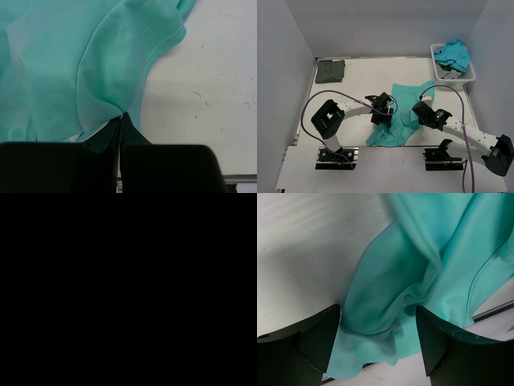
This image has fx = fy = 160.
the teal cloth at pixel (100, 72) z distance from camera: 13.5 cm.
depth at the surface at (65, 16): 13.3 cm.
deeper of the surface at (181, 73) and the surface at (88, 23): The surface at (181, 73).
the surface at (172, 105) depth: 23.3 cm.
camera range to the surface at (67, 34): 12.7 cm.
lens-to-surface at (180, 24) distance: 16.1 cm.
